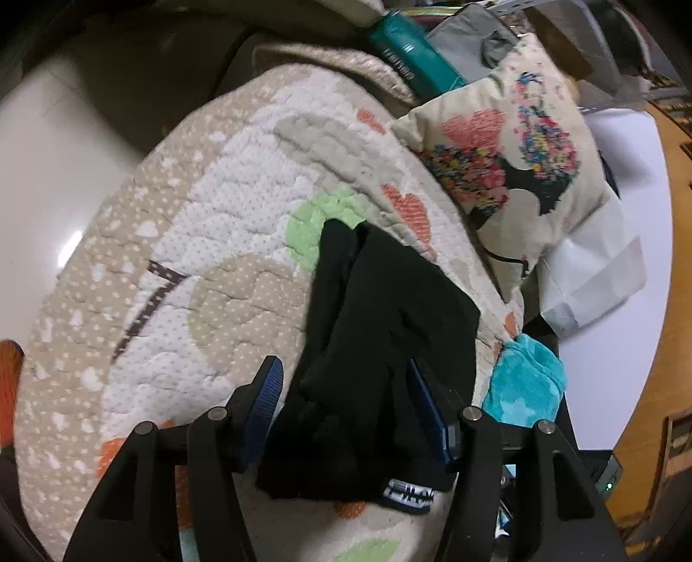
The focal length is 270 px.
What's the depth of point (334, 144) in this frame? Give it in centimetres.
22 centimetres.
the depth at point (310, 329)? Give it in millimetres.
161 millimetres.
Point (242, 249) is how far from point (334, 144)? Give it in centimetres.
14 centimetres.
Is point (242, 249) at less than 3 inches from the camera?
No.
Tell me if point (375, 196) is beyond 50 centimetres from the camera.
No.
